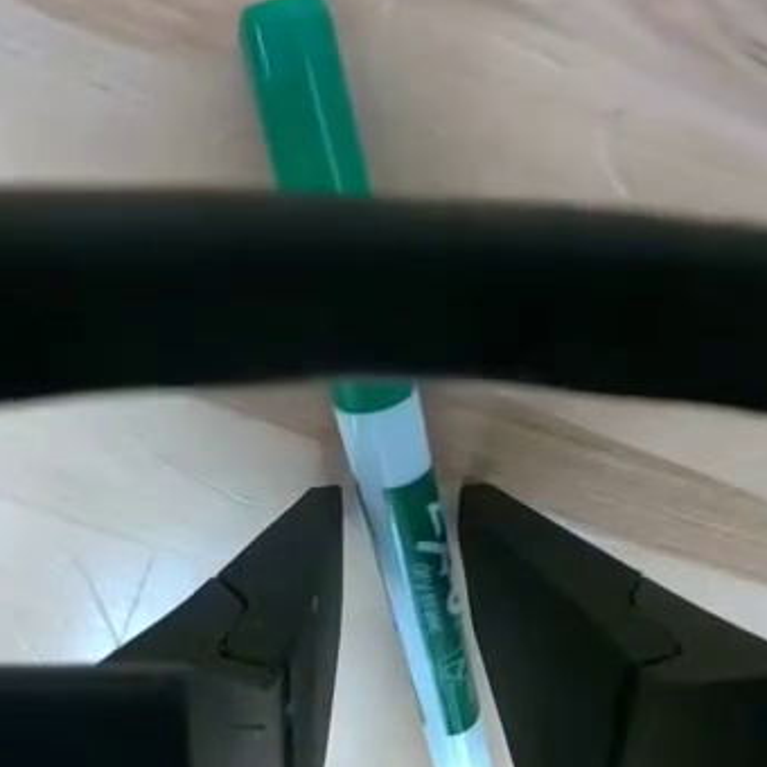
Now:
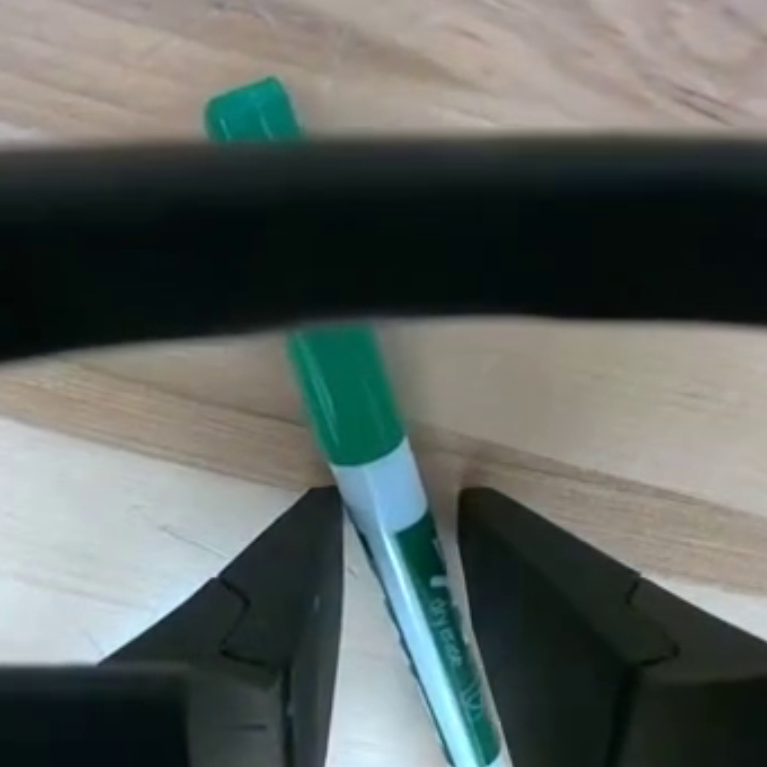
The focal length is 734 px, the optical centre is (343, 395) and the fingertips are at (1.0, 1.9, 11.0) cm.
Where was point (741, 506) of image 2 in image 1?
[759, 492]
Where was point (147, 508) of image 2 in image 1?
[149, 433]
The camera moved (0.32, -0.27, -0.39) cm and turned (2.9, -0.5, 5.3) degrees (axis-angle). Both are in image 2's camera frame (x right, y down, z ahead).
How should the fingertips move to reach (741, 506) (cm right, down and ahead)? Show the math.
Match in image 1: (759, 492)
Lens distortion: small
With the camera's turn undone = (759, 492) rotated by (-2.9, 0.5, -5.3) degrees = (779, 491)
Shift in x = 779 - 741 = 38 px
Pixels from centre = 779 - 343 = 436 px
Depth = (focal length · move right - pixels from centre · move ahead) / shift = (734 · 0.32 - 436 · (-0.39)) / 38 = (234.88 - (-170.04)) / 38 = 404.92 / 38 = 10.7 cm
Right of the camera = (x - centre x) · depth / focal length = (741 - 343) · 10.7 / 734 = 5.8 cm
Down from the camera = (y - centre y) · depth / focal length = (506 - 395) · 10.7 / 734 = 1.6 cm
Offset = (right, down, depth) - fingertips = (5.8, 1.6, 10.7) - (1.0, 1.9, 11.0) = (4.8, -0.3, -0.3) cm
Would closing now pinch that exact spot? maybe
